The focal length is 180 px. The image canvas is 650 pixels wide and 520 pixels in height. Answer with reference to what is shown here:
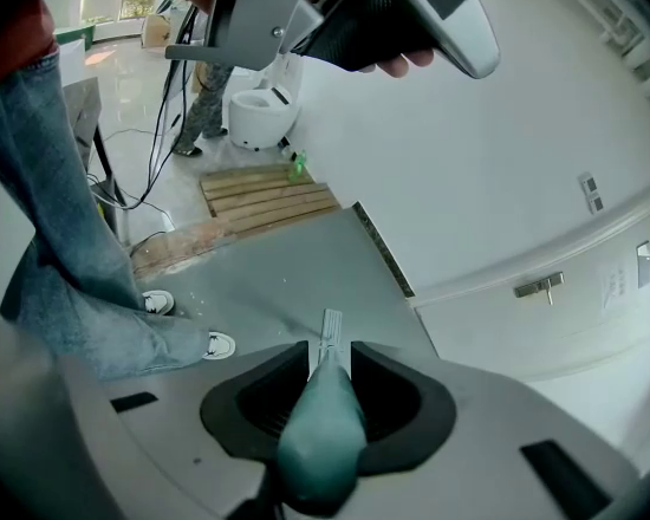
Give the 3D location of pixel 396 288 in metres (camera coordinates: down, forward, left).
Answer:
(0.270, 1.568, -0.655)

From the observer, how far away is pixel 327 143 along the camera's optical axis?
157.0 centimetres

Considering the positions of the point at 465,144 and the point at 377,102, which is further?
the point at 377,102

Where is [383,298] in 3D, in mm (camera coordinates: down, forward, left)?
(324, 1439, -487)

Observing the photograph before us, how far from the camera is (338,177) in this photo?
1.657 m

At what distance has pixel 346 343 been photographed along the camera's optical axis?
1.116 m

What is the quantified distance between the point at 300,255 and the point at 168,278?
31.07 inches

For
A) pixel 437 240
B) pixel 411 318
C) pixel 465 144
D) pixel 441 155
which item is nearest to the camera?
pixel 465 144

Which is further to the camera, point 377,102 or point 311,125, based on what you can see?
point 311,125

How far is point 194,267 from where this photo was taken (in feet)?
2.730

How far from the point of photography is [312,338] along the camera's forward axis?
3.345 feet

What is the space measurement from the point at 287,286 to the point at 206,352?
0.565 m

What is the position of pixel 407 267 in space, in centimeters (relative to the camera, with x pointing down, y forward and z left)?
(7.4, 152.4, -73.9)

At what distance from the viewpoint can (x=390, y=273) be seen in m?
1.600

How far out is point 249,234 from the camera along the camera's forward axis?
1.177 meters

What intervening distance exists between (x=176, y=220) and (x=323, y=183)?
4.577ft

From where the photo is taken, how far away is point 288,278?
1.092 m

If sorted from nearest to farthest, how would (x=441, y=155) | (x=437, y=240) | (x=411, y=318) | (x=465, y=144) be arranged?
(x=465, y=144), (x=441, y=155), (x=437, y=240), (x=411, y=318)

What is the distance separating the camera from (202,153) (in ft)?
4.616

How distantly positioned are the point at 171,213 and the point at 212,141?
0.993m

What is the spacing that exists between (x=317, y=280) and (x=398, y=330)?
2.746ft

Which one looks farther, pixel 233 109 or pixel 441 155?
pixel 233 109

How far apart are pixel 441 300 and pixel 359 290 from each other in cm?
77.3
